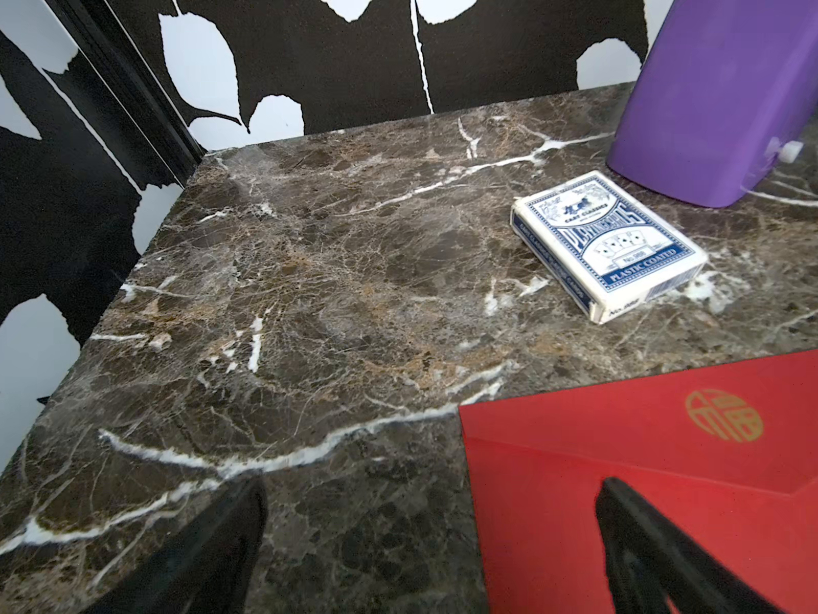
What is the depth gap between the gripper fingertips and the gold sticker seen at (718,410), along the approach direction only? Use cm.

5.4 cm.

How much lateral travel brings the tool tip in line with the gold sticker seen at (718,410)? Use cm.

Right 13.4 cm.

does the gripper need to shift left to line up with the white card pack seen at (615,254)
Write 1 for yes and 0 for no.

0

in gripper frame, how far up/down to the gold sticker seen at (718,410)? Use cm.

Down 2.4 cm.

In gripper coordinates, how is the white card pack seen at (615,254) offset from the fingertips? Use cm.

Right 10.8 cm, then up 2.2 cm, then forward 11.9 cm.

